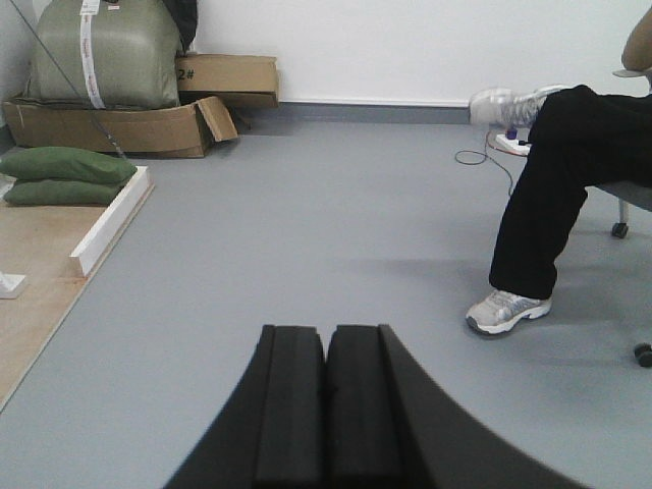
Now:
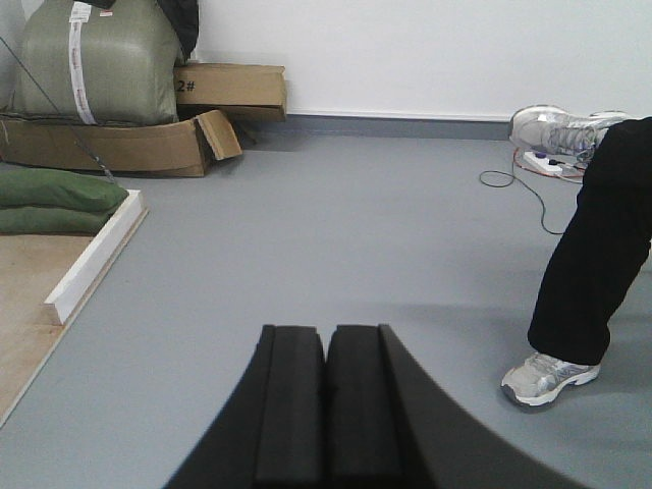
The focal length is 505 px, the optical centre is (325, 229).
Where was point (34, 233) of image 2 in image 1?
[52, 205]
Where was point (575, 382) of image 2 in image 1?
[528, 316]
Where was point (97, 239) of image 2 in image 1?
[111, 207]
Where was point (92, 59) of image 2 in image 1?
[101, 49]
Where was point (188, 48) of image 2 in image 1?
[188, 39]
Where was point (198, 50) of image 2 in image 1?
[196, 42]
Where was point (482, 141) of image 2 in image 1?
[459, 125]
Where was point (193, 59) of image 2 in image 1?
[191, 51]
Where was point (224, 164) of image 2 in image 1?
[222, 146]
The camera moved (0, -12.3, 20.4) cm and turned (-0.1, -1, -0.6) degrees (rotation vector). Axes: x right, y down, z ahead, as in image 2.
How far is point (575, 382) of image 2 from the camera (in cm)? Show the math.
Match in image 1: (528, 316)
Lens distortion: small
With the camera's turn undone = (528, 316) rotated by (0.1, 1, 0.6) degrees = (537, 318)
Parallax in y = 318 − 382 = -64 px
Pixels from centre = 318 − 229 = 89 px
Depth = (focal length × move down − pixels from centre × move ahead) / parallax = (505 × (-12.3) − 89 × 20.4) / (-64) = (-6211.5 − 1815.6) / (-64) = -8027.1 / (-64) = 125.4 cm
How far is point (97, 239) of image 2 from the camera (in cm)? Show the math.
Match in image 1: (111, 207)
Lens distortion: small
With the camera's turn undone = (111, 207) rotated by (0.1, 1, 0.6) degrees = (122, 204)
Parallax in y = 204 − 239 = -35 px
Pixels from centre = 204 − 229 = -25 px
Depth = (focal length × move down − pixels from centre × move ahead) / parallax = (505 × (-12.3) − (-25) × 20.4) / (-35) = (-6211.5 − (-510)) / (-35) = -5701.5 / (-35) = 162.9 cm
